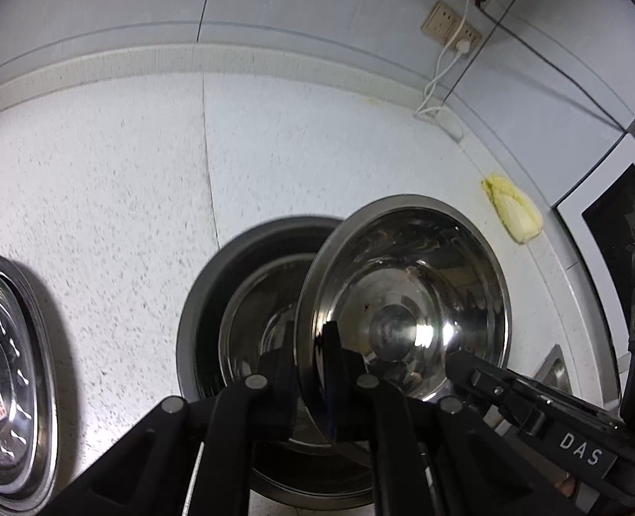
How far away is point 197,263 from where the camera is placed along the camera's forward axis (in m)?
0.189

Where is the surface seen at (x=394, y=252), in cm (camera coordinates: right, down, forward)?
(4.2, -0.3, 14.5)

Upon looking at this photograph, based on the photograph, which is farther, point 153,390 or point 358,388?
point 153,390

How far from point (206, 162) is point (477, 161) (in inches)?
21.93

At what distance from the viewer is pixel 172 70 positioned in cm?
31.1

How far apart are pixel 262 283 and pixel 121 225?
133mm

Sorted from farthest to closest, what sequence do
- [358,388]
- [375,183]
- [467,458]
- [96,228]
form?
[375,183] → [96,228] → [358,388] → [467,458]

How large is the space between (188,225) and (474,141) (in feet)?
1.992

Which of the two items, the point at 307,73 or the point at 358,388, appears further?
the point at 307,73

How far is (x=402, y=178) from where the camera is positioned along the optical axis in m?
0.351

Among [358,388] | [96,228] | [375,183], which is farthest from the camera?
[375,183]

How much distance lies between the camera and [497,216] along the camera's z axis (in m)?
0.430

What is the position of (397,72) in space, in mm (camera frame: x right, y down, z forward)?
(172, -392, 463)

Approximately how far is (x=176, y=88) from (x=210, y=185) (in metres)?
0.213

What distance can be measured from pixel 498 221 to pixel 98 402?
58.4 centimetres

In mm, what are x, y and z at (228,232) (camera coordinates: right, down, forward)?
(-72, -21, 213)

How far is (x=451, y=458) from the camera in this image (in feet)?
0.149

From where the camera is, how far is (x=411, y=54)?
0.426 meters

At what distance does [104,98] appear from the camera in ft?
0.792

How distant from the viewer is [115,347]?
0.136 meters

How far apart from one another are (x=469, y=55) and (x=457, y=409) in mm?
713

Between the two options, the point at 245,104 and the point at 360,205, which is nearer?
the point at 360,205

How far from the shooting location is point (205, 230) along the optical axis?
20.5 centimetres
